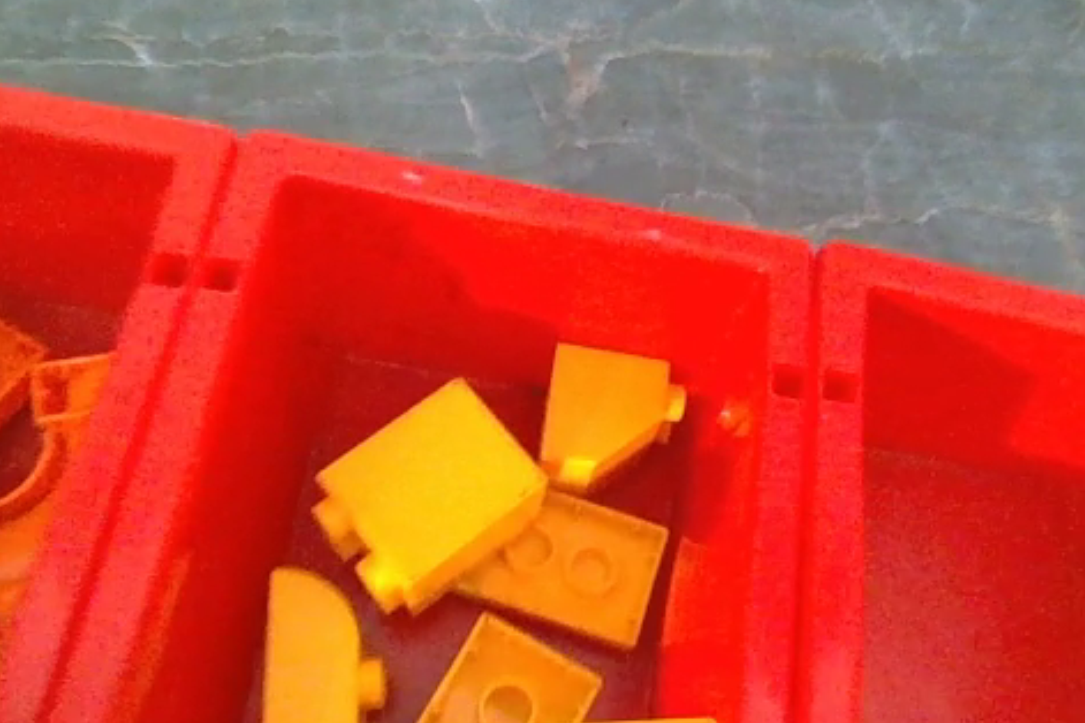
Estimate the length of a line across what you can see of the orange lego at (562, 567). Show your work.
Physical size ≈ 3.1 cm
Edges: (545, 619), (584, 503)
Size in the image = √((584 − 545)² + (619 − 503)²) = 122 px
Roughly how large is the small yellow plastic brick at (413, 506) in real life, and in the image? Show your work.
Physical size ≈ 4.7 cm
Edges: (350, 556), (508, 433)
Size in the image = √((508 − 350)² + (556 − 433)²) = 200 px
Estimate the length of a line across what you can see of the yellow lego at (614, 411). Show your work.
Physical size ≈ 3.0 cm
Edges: (604, 476), (624, 355)
Size in the image = √((624 − 604)² + (476 − 355)²) = 123 px
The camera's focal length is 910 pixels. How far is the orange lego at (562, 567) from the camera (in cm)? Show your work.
Distance = focal length × physical size / size in the image = 910 × 3.1 / 122 = 23.1 cm
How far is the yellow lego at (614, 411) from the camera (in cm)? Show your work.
Distance = focal length × physical size / size in the image = 910 × 3.0 / 123 = 22.2 cm
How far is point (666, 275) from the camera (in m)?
0.194
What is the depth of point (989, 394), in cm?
22.3
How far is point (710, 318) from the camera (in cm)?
20.5
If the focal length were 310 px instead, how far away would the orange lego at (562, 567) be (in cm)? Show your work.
Distance = focal length × physical size / size in the image = 310 × 3.1 / 122 = 7.9 cm
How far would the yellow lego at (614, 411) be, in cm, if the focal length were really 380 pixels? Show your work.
Distance = focal length × physical size / size in the image = 380 × 3.0 / 123 = 9.3 cm
